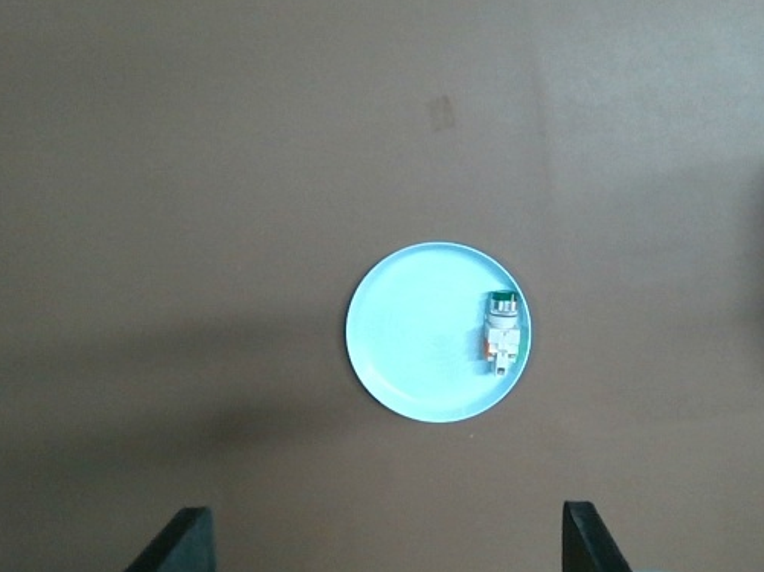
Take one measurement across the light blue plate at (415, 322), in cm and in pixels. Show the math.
Real size: about 18.2 cm
Edges: (438, 243), (438, 421)
Apparent size = 421 - 243 = 178 px
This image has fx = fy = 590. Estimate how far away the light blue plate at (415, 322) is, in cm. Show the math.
Distance = focal length * real size / apparent size = 590 * 18.2 / 178 = 60.3 cm
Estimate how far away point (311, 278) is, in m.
0.599
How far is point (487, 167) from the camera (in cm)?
57.6
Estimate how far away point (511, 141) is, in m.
0.572
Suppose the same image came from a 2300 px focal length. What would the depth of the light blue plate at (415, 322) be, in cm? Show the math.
Distance = focal length * real size / apparent size = 2300 * 18.2 / 178 = 235.2 cm
